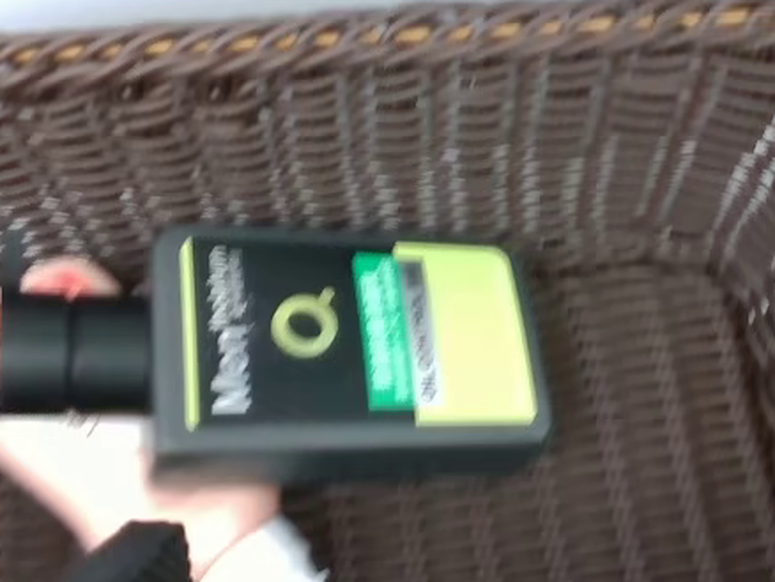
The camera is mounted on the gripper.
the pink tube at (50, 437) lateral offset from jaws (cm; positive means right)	-11.5
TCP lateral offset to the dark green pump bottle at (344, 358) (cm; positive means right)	-4.0
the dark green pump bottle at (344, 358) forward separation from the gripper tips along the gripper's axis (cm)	13.8
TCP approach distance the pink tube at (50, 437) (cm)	13.7
